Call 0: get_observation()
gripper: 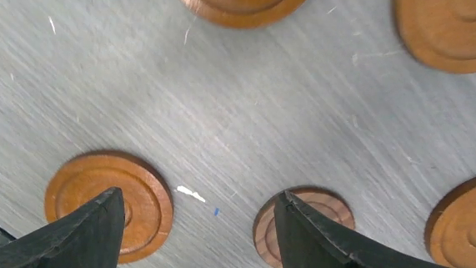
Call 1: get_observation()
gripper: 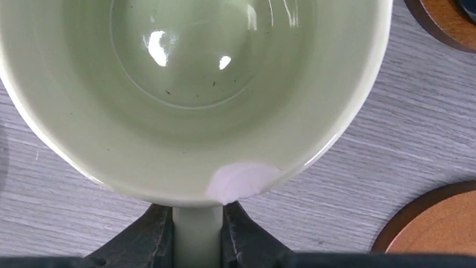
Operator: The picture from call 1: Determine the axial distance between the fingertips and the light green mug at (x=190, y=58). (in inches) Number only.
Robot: 2.0
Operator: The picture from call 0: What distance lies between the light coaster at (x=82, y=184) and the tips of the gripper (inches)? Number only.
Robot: 7.1
